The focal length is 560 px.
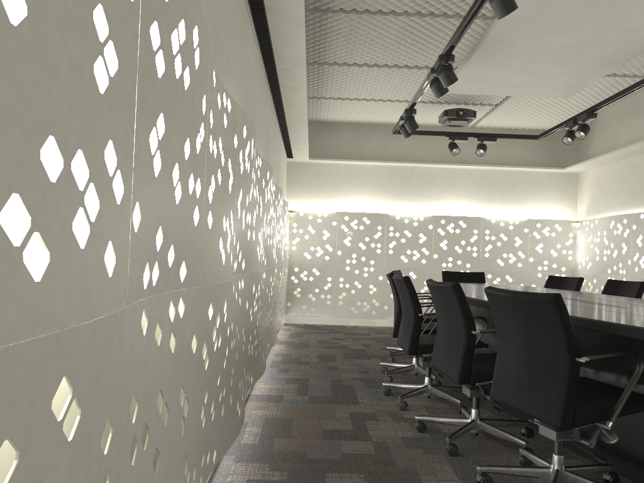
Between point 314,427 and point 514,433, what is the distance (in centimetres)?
100

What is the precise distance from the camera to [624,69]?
4.62 metres

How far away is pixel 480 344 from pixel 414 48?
2.39 metres

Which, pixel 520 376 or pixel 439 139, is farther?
pixel 439 139

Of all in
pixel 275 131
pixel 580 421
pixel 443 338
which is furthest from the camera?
pixel 275 131

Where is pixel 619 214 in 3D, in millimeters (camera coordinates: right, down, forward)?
(3167, -285, 5945)

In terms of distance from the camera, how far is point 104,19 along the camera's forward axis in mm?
775

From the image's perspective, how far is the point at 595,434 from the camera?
76.1 inches

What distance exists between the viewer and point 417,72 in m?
4.89

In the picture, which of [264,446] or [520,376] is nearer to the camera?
[520,376]

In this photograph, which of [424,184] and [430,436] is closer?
[430,436]

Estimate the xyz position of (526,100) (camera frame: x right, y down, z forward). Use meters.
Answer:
(2.06, -1.42, 5.61)

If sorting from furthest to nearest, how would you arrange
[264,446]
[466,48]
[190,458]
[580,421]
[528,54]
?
[466,48] → [528,54] → [264,446] → [580,421] → [190,458]

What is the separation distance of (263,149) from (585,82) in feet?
7.64

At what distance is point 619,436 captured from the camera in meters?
2.29

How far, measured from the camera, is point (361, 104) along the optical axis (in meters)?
5.97

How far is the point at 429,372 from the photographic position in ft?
10.9

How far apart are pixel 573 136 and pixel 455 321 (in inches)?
116

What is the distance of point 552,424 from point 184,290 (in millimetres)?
1302

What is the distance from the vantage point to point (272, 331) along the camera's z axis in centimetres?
448

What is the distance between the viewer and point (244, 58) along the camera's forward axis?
267 cm

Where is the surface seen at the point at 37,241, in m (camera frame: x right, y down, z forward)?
(-0.37, 0.00, 0.72)

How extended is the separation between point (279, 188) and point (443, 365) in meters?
2.37
